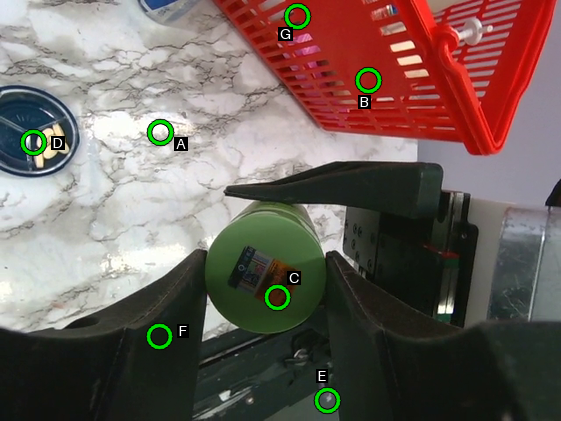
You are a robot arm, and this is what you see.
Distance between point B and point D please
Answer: 317 millimetres.
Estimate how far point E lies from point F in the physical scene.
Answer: 592 millimetres.
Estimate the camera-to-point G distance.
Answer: 328 millimetres.
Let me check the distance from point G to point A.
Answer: 182 millimetres.
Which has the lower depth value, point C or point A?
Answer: Point C.
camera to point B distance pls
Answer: 352 millimetres.
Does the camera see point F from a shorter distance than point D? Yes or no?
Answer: Yes.
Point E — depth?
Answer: 590 millimetres.
